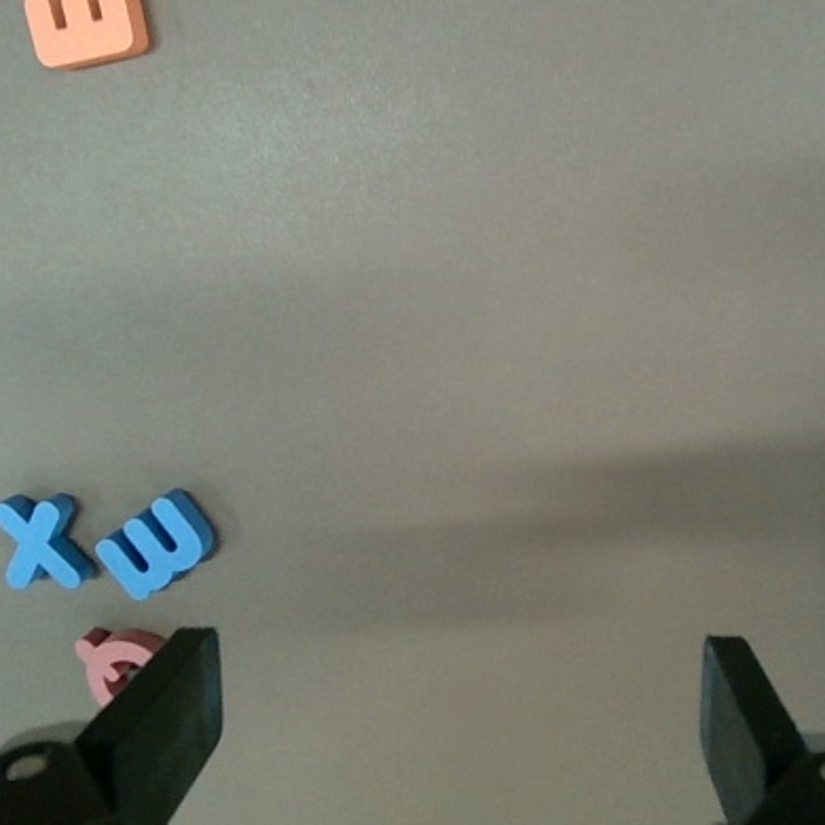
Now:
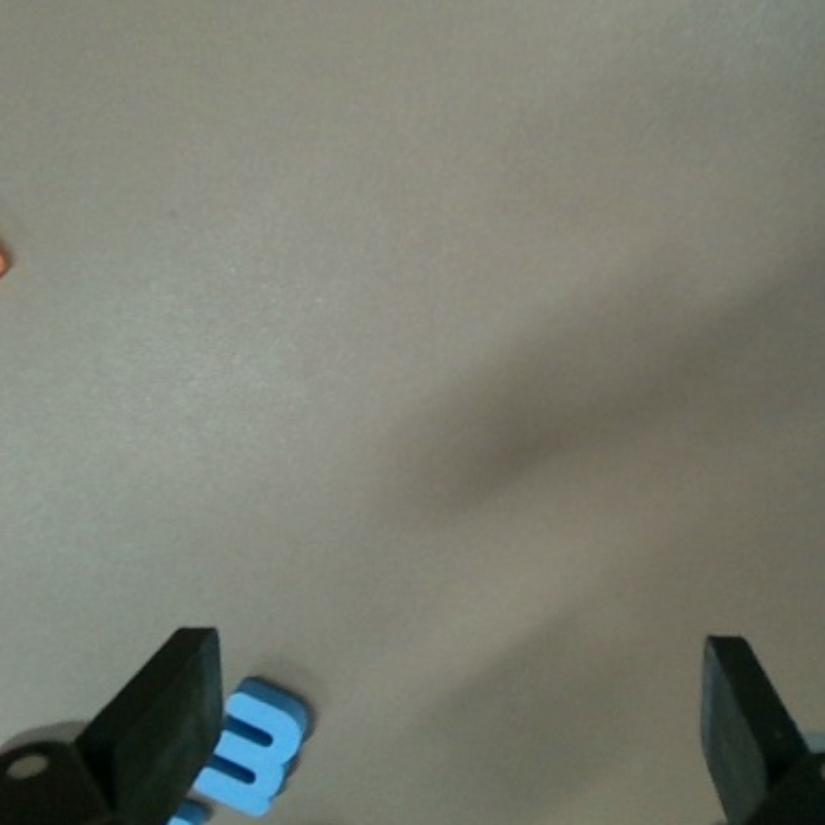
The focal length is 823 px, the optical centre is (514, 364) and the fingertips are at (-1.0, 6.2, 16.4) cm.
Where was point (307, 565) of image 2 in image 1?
[274, 429]
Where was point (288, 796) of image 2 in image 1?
[169, 595]
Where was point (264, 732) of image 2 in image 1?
[171, 539]
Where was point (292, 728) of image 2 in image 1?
[196, 547]
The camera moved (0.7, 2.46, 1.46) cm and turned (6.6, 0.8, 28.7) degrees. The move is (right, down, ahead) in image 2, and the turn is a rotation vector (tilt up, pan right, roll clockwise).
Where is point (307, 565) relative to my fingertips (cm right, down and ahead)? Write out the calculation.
In image 1: (274, 429)
Lens distortion: small
With the camera's turn undone = (274, 429) rotated by (-6.6, -0.8, -28.7) degrees = (342, 636)
Disparity in y = 636 - 565 = 71 px
Pixels from centre = 636 - 364 = 272 px
Depth = (focal length * move down - pixels from centre * move ahead) / disparity = (823 * 2.46 - 272 * 1.46) / 71 = (2024.58 - 397.12) / 71 = 1627.46 / 71 = 22.9 cm
Right of the camera = (x - centre x) * depth / focal length = (307 - 514) * 22.9 / 823 = -5.8 cm
Down from the camera = (y - centre y) * depth / focal length = (565 - 364) * 22.9 / 823 = 5.6 cm
Offset = (right, down, depth) - fingertips = (-5.8, 5.6, 22.9) - (-1.0, 6.2, 16.4) = (-4.8, -0.6, 6.5) cm
Between the fingers? no
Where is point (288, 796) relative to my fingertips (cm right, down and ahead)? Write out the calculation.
In image 1: (169, 595)
Lens distortion: small
With the camera's turn undone = (169, 595) rotated by (-6.6, -0.8, -28.7) degrees = (324, 850)
Disparity in y = 850 - 796 = 54 px
Pixels from centre = 850 - 364 = 486 px
Depth = (focal length * move down - pixels from centre * move ahead) / disparity = (823 * 2.46 - 486 * 1.46) / 54 = (2024.58 - 709.56) / 54 = 1315.02 / 54 = 24.4 cm
Right of the camera = (x - centre x) * depth / focal length = (288 - 514) * 24.4 / 823 = -6.7 cm
Down from the camera = (y - centre y) * depth / focal length = (796 - 364) * 24.4 / 823 = 12.8 cm
Offset = (right, down, depth) - fingertips = (-6.7, 12.8, 24.4) - (-1.0, 6.2, 16.4) = (-5.7, 6.6, 8.0) cm
Between the fingers? no
